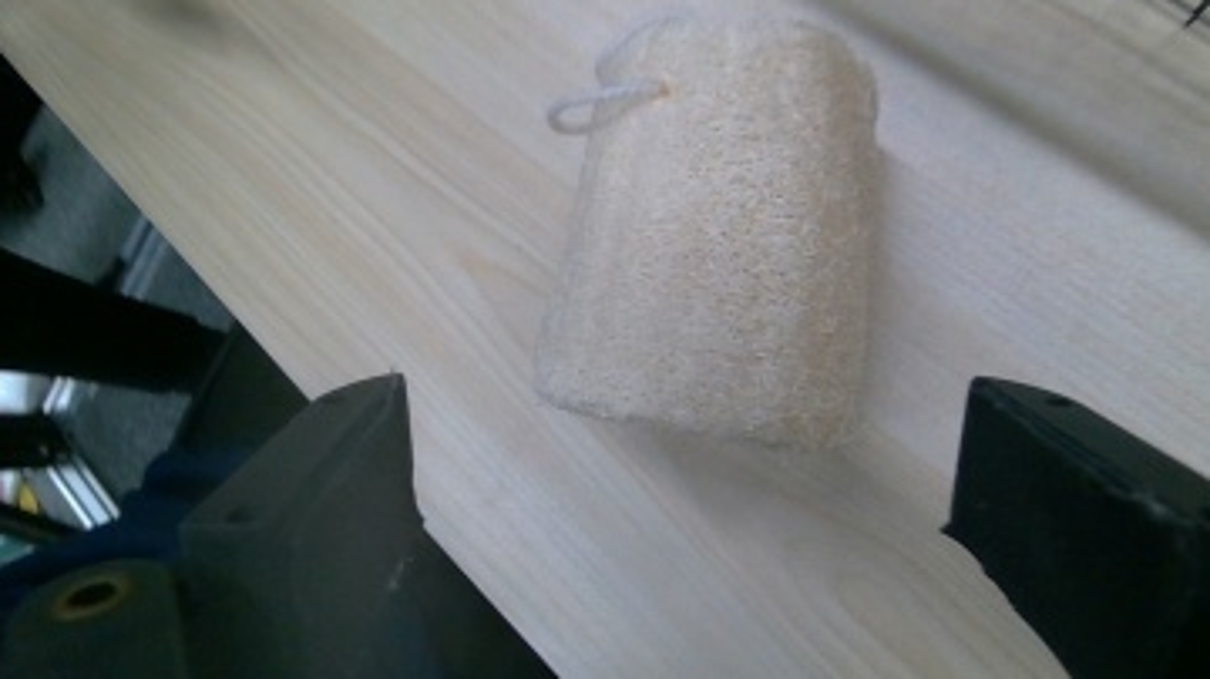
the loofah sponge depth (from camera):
12.7 centimetres
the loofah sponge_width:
5.4 centimetres
